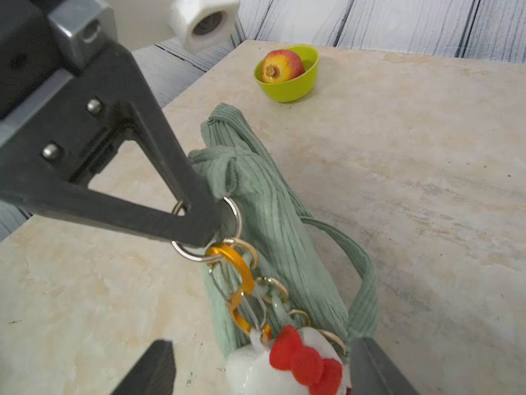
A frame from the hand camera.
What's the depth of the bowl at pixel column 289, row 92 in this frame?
Approx. 48 centimetres.
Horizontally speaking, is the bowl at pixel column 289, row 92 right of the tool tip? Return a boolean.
True
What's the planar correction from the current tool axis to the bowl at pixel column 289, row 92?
4 centimetres right and 4 centimetres down.
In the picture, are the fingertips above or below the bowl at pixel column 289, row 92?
Below.
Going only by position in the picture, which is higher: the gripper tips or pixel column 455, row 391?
The gripper tips.
